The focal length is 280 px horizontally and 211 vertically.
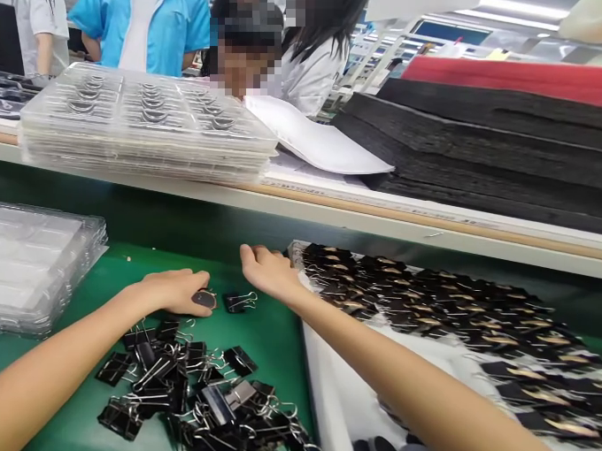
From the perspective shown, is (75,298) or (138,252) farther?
(138,252)

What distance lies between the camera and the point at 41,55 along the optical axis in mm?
885

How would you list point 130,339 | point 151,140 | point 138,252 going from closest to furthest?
point 151,140, point 130,339, point 138,252

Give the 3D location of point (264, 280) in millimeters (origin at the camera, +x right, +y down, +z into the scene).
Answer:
(-45, 100, 404)

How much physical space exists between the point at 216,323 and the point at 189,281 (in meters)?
0.11

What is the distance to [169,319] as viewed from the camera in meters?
0.35

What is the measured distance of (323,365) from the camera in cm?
38.7

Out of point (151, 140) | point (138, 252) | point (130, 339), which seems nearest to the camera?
point (151, 140)

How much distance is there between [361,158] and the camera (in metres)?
0.48

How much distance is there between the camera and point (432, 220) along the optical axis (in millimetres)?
436

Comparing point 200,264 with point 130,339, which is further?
point 200,264

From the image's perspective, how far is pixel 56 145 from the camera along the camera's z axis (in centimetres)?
18.0

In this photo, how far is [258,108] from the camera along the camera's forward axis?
45.8 cm

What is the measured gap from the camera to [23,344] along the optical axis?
8.77 inches

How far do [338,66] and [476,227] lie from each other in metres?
1.00

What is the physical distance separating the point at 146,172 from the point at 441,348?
544 mm

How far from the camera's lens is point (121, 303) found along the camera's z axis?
257 millimetres

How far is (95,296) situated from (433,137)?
1.581 ft

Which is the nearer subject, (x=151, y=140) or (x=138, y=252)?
(x=151, y=140)

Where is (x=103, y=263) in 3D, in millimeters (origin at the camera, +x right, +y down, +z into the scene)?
(-308, 84, 386)

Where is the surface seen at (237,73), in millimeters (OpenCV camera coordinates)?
(-187, -641, 926)

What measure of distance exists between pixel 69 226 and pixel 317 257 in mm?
453

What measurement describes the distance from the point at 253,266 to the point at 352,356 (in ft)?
0.57
